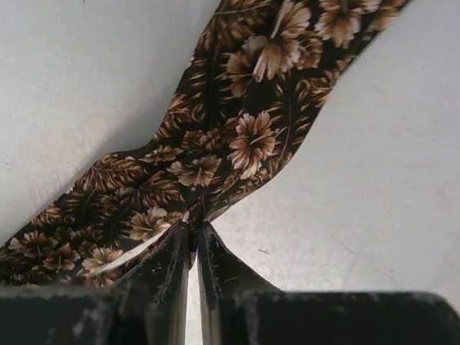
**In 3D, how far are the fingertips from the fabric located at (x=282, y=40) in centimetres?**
around 8.5 cm

